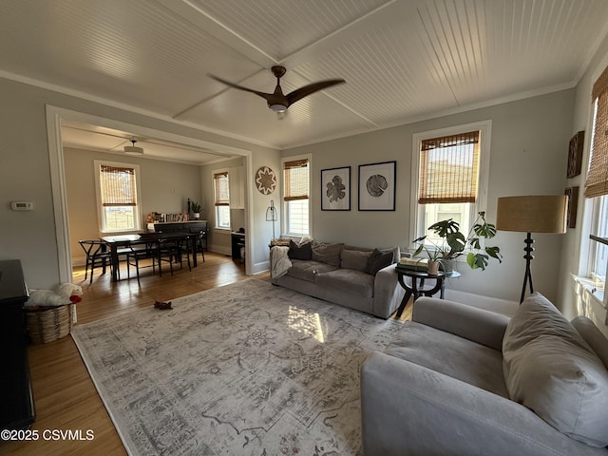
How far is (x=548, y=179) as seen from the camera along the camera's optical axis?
9.05 feet

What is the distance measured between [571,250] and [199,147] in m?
4.93

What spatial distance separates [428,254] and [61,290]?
14.7 ft

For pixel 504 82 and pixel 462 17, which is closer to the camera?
pixel 462 17

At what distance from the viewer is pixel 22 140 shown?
2547 millimetres

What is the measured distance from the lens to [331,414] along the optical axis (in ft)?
5.33

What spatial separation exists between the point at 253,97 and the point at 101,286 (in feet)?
13.3

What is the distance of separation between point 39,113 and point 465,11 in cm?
404

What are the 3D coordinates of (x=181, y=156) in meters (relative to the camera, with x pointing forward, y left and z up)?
(6.46, 3.22, 1.89)

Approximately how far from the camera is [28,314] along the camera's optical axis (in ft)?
7.99

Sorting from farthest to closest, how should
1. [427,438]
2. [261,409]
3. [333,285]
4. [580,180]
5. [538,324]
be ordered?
[333,285] > [580,180] > [261,409] > [538,324] > [427,438]

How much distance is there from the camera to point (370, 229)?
4176 millimetres

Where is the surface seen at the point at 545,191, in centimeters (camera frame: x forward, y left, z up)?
(278, -274, 41)

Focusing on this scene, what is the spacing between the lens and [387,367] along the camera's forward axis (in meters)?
1.18

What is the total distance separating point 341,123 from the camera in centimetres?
386

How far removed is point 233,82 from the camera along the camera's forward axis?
2.56 m

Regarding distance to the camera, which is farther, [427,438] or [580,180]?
[580,180]

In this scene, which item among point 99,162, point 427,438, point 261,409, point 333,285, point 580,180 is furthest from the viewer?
point 99,162

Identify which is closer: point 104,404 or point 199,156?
point 104,404

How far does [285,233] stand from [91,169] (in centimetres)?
472

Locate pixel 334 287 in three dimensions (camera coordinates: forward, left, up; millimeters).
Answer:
(3357, -424, -815)

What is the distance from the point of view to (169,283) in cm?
439

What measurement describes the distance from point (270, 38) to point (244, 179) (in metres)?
3.10
